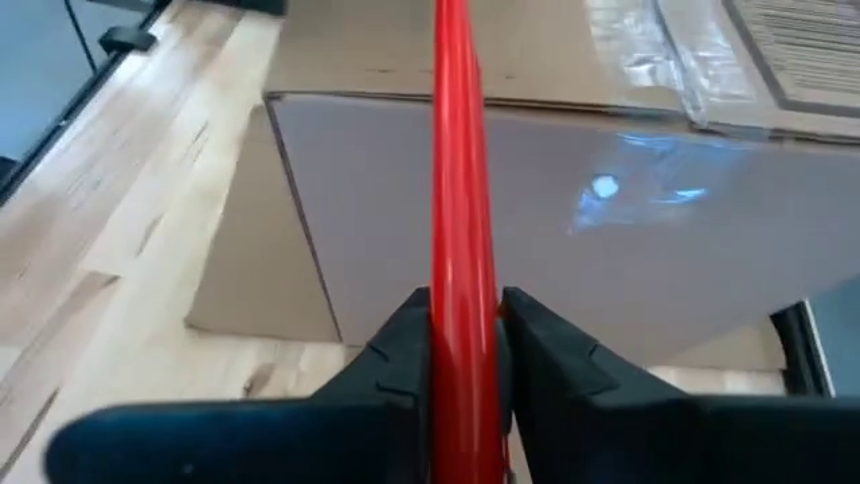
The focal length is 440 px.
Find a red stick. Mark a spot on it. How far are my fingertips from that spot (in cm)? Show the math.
Where the fingertips would meet: at (472, 317), depth ≈ 10.9 cm
Red stick: at (466, 414), depth ≈ 7.2 cm
Ahead = object depth − fingertip depth = 7.2 − 10.9 = -3.7 cm
Right of the fingertips ≈ -0.5 cm
Down from the fingertips ≈ 1.0 cm
Distance = √(ahead² + right² + down²) = √((-3.7)² + (-0.5)² + 1.0²) = 3.9 cm
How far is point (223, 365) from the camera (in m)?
0.346
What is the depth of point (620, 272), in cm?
22.0
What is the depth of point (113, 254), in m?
0.384
